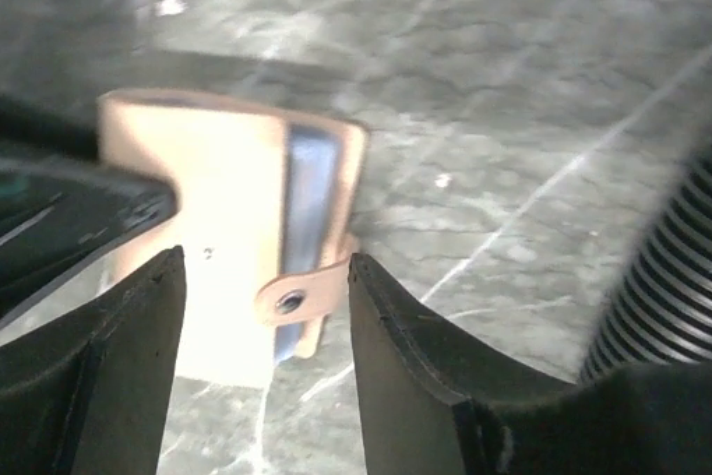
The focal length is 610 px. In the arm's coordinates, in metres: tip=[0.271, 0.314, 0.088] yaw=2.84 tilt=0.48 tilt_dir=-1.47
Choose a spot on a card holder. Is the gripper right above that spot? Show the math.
Card holder: pixel (240, 154)
Where the gripper would land: (304, 176)
Gap right in the image: about -0.018 m
Gap up in the image: about 0.009 m
Image right, in the arm's axes = (cos(yaw), sin(yaw)) = (cos(2.84), sin(2.84)) = (-0.955, 0.297)
Image up, in the arm's axes = (-sin(yaw), cos(yaw)) = (-0.297, -0.955)
Move = gap right * image right + gap up * image up = -0.018 * (-0.955, 0.297) + 0.009 * (-0.297, -0.955) = (0.015, -0.014) m
Goal = tip + move = (0.271, 0.314) + (0.015, -0.014) = (0.286, 0.300) m
Distance to move = sqrt(0.015^2 + (-0.014)^2) = 0.021 m
Lined up (within 0.02 m)? 0.021 >= 0.02, so no
